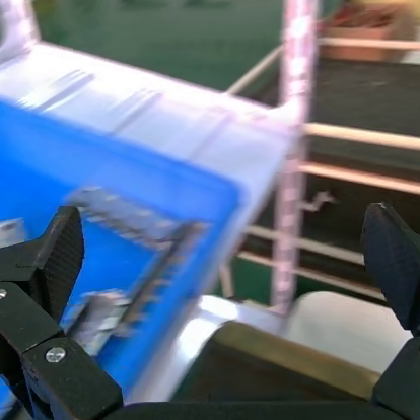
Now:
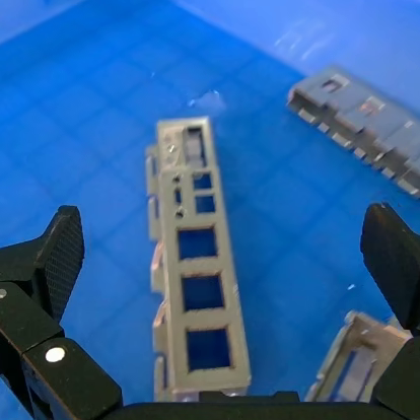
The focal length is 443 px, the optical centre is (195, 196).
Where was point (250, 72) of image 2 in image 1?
[47, 191]
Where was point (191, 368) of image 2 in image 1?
hidden
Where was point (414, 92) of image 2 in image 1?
[129, 189]
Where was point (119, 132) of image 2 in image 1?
out of view
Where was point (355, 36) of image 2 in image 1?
[96, 165]
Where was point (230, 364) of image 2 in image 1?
hidden
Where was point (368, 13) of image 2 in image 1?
[97, 154]
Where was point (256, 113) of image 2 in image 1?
[50, 213]
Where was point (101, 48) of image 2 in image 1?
out of view
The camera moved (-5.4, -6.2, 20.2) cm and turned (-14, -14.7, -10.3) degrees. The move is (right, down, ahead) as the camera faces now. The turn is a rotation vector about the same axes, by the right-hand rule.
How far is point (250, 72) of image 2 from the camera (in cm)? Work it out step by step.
In image 1: (47, 191)
Lens distortion: small
Without the rotation = (47, 191) rotated by (14, 14.7, 10.3) degrees = (175, 67)
Disparity in x = 175 - 250 = -75 px
Pixels from centre = 175 - 195 = -20 px
Depth = (focal length × move right - pixels from centre × move ahead) / disparity = (443 × (-5.4) - (-20) × 20.2) / (-75) = (-2392.2 - (-404)) / (-75) = -1988.2 / (-75) = 26.5 cm
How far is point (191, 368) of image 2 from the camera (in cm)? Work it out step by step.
In image 1: hidden, so can't triangulate
Depth ≈ 14.6 cm
